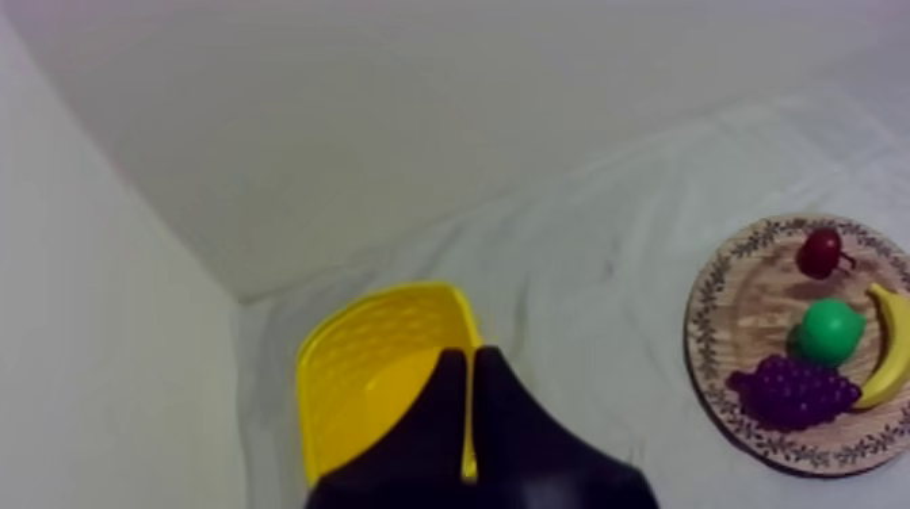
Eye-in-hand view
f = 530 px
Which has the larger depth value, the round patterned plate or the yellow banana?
round patterned plate

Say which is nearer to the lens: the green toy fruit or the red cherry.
green toy fruit

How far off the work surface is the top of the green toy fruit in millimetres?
62

